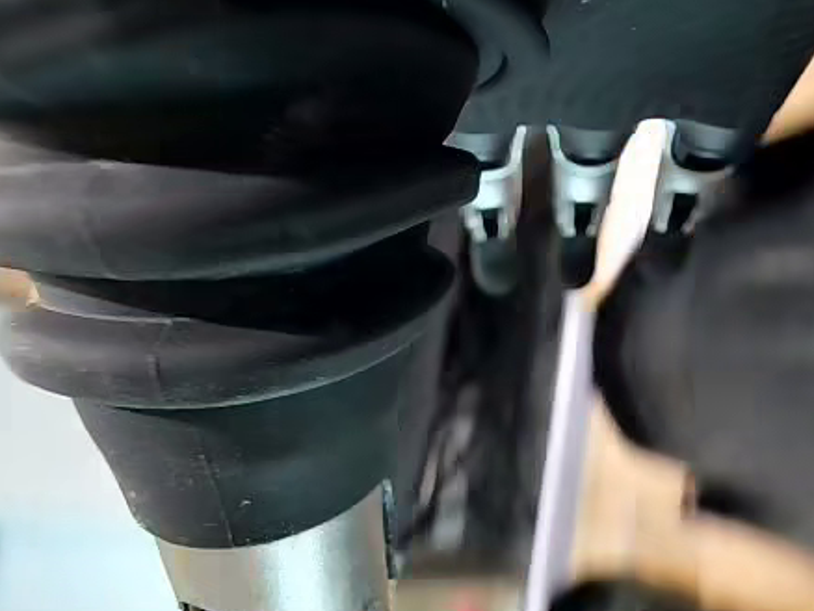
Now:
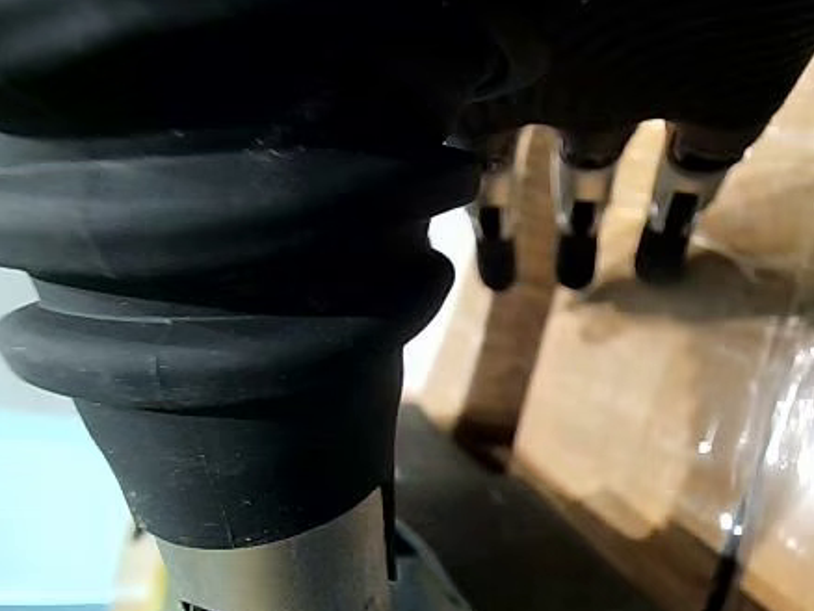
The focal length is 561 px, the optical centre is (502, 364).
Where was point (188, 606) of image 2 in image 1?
on the gripper
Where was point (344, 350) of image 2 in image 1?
on the gripper
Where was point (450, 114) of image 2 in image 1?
on the gripper
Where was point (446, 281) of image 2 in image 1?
on the gripper
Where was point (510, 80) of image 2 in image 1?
on the gripper
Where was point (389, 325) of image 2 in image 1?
on the gripper
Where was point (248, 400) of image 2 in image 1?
on the gripper
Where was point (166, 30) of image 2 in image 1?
on the gripper
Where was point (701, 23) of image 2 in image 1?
on the gripper
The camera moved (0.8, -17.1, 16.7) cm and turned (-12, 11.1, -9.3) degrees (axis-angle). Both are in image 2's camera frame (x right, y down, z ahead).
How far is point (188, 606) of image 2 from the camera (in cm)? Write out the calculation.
Match in image 1: it moves with the camera, so can't triangulate
Estimated depth ≈ 8.3 cm
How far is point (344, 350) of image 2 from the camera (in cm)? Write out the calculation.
Match in image 1: it moves with the camera, so can't triangulate
Estimated depth ≈ 6.1 cm
